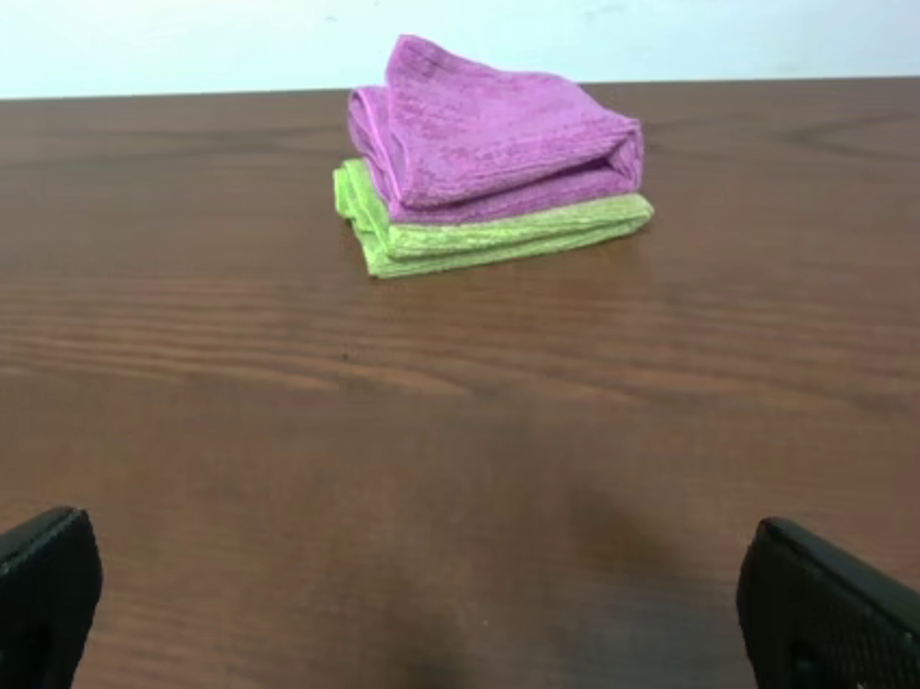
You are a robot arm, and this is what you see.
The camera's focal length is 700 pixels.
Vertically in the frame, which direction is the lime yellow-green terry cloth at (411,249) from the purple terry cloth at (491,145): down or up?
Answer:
Down.
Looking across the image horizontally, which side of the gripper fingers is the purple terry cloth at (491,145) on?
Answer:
Right.
